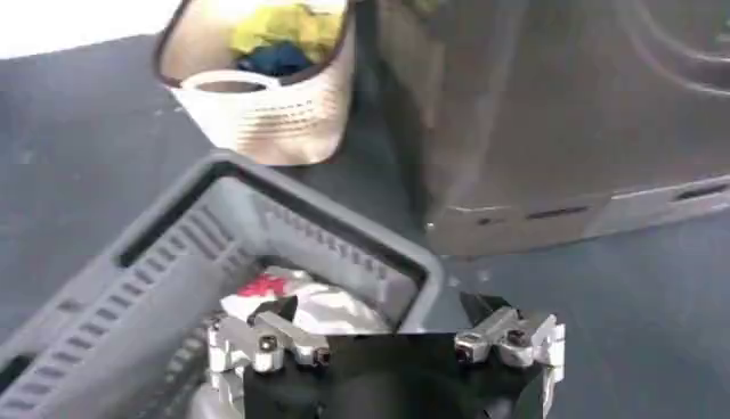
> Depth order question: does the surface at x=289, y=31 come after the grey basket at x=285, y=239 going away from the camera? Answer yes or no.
yes
